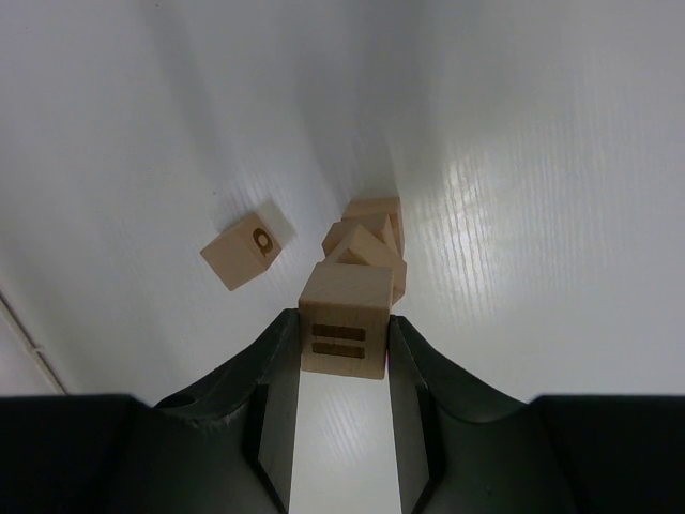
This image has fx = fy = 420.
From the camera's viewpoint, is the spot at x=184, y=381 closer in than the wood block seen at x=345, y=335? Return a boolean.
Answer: false
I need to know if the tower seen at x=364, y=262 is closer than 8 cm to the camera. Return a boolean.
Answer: false
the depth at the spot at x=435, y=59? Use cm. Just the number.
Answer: 20.8
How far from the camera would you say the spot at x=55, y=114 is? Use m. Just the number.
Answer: 0.249
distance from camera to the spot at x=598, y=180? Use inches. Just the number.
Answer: 8.7
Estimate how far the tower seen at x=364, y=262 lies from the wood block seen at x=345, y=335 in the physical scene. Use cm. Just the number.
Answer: 3.3
